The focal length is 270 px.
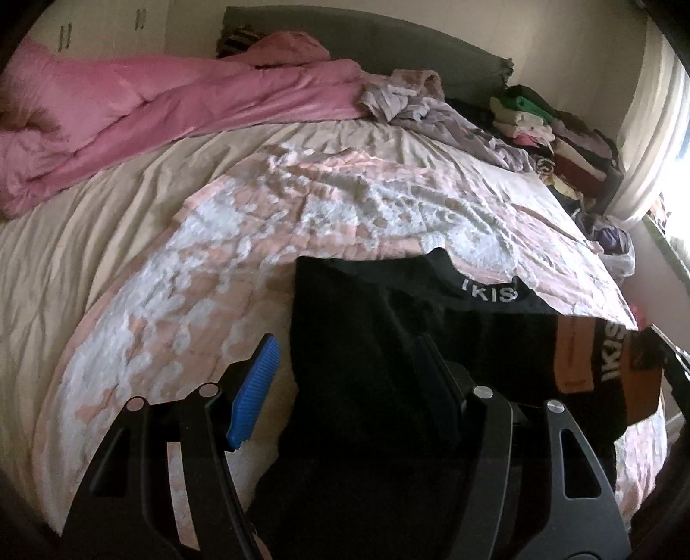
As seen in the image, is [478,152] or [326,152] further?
[478,152]

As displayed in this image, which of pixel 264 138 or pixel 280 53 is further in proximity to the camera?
pixel 280 53

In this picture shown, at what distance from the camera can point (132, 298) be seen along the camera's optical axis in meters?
0.188

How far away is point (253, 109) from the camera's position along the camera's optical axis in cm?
55.4

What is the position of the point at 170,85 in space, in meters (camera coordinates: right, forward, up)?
(-0.462, 0.454, 0.505)

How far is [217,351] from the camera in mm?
183

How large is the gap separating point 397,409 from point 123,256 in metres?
0.308

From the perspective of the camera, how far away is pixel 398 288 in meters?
0.245

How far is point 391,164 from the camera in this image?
1.613 feet

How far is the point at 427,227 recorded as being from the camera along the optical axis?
14.11 inches

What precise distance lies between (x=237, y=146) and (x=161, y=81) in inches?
13.48

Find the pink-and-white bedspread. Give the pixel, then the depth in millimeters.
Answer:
[181,302], 203 millimeters

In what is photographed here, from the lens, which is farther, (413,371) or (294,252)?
(294,252)

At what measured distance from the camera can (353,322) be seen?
0.633ft

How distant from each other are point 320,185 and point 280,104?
413mm

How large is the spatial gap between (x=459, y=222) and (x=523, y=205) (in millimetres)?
357

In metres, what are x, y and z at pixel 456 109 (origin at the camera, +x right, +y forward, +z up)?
(0.718, 1.353, 1.063)

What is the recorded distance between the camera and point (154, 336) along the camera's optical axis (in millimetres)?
177

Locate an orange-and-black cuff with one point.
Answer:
(603,366)

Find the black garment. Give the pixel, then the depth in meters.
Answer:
(379, 327), 0.196 meters
